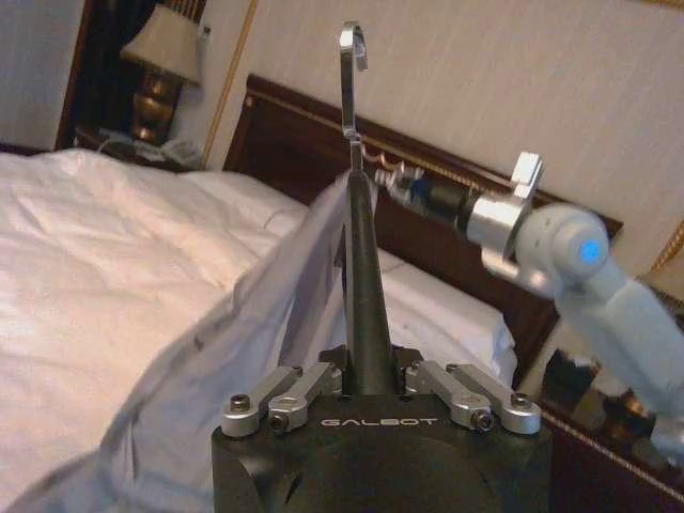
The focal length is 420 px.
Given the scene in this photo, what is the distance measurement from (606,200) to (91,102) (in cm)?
352.1

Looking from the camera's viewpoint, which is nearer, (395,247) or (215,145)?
(395,247)

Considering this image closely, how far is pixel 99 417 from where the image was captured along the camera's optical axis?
0.589 metres

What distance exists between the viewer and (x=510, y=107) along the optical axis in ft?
5.858

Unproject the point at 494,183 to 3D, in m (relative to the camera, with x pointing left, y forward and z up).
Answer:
(-0.637, 1.776, 0.333)

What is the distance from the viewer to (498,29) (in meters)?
1.787

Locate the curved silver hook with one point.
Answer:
[352, 160]

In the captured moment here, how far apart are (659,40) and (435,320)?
133.2 cm

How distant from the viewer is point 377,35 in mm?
2035

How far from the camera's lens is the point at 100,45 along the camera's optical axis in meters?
3.119

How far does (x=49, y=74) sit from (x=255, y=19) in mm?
1825

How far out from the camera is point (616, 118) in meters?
1.616

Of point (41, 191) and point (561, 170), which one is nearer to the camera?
point (41, 191)

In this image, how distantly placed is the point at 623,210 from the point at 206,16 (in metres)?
2.463

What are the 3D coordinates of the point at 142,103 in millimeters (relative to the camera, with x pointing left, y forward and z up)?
(1144, 2384, 907)

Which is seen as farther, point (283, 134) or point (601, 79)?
point (283, 134)

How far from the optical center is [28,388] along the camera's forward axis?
1.901 ft

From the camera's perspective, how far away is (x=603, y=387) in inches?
63.82
